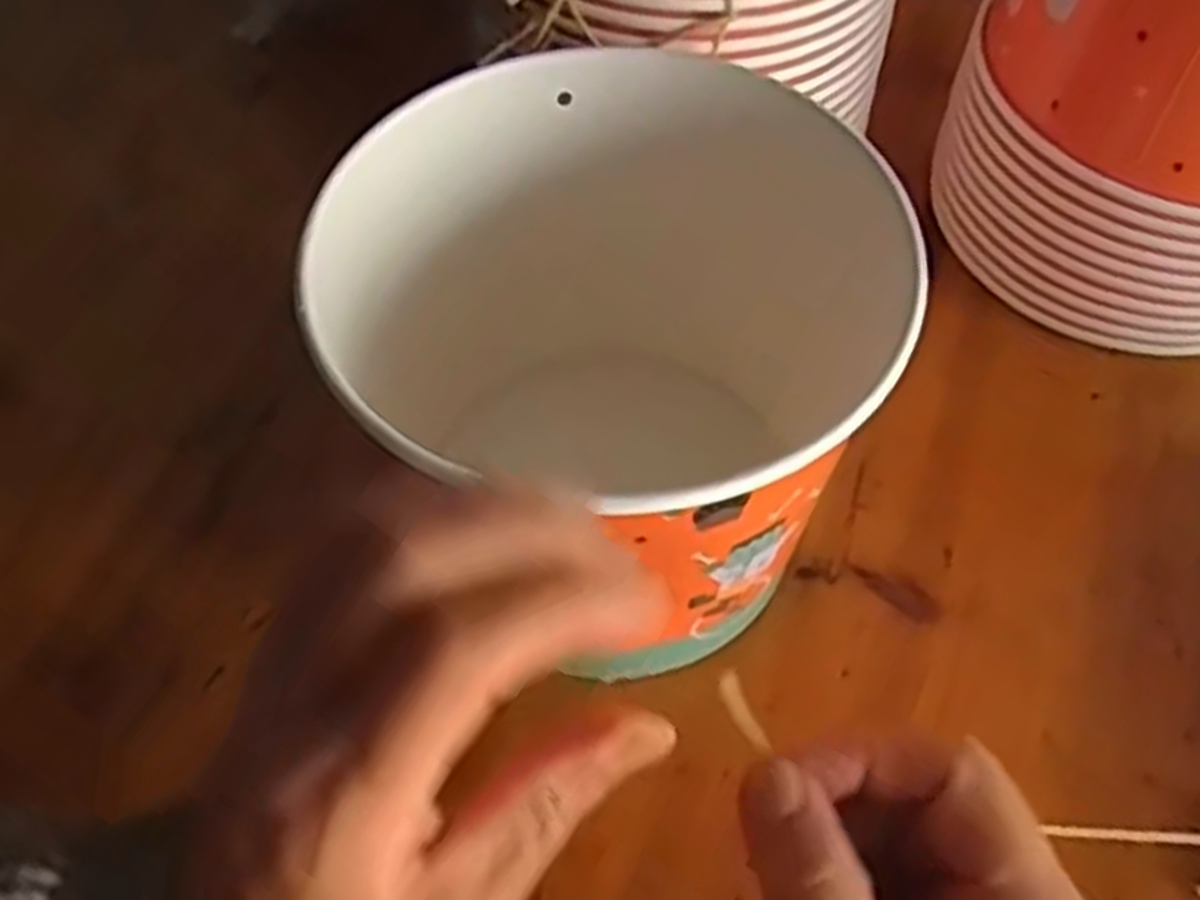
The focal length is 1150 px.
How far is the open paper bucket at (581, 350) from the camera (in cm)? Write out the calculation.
Endpoints: (356, 140), (759, 615)
Actual span ≈ 19.6 cm
Apparent span = √((759 - 356)² + (615 - 140)²) = 623 px
Distance = focal length · actual span / apparent span = 1150 · 19.6 / 623 = 36.2 cm
